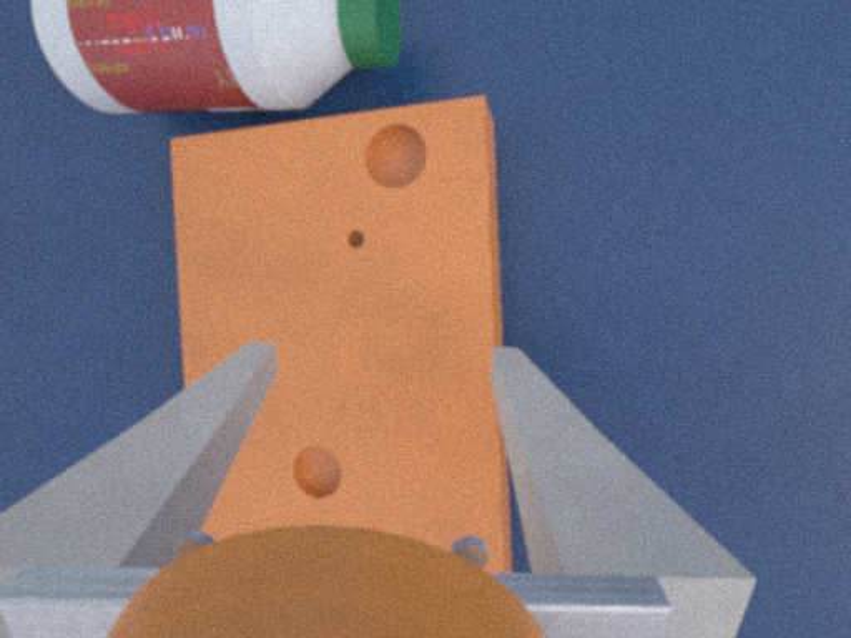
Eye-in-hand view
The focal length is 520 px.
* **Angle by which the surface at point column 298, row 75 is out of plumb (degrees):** 17
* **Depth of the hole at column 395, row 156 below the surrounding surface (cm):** 0.9
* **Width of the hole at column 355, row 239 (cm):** 0.6
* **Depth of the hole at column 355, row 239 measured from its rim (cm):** 0.6
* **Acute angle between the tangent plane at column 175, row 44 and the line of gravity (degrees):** 55
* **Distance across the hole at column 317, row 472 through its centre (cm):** 2.0
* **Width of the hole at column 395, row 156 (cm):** 2.2
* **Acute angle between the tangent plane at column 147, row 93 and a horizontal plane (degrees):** 71
